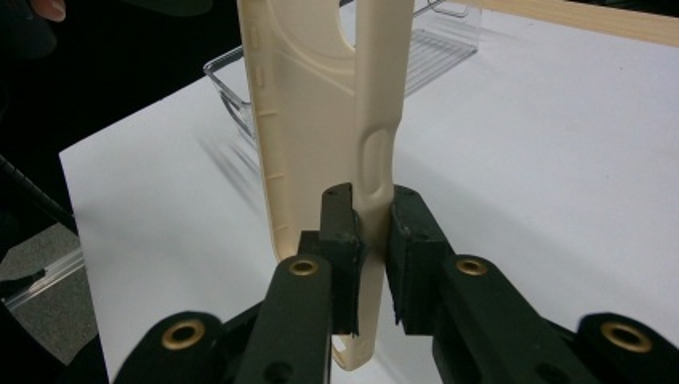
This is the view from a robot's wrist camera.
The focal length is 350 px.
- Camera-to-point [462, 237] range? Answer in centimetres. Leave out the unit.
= 22.2
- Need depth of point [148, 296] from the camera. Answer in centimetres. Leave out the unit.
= 24.2
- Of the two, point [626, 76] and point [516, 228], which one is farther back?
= point [626, 76]
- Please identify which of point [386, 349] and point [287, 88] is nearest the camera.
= point [287, 88]
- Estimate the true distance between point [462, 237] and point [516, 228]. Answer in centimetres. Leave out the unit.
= 3.4
